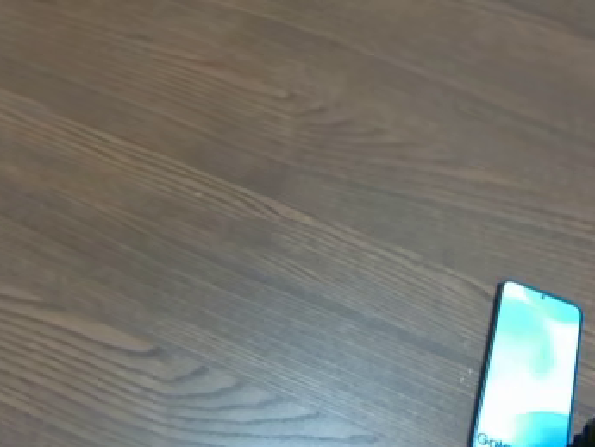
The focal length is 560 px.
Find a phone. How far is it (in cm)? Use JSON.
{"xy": [526, 396], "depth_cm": 45.0}
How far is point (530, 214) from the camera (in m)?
0.53
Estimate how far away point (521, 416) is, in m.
0.44
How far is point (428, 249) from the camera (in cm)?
50.2
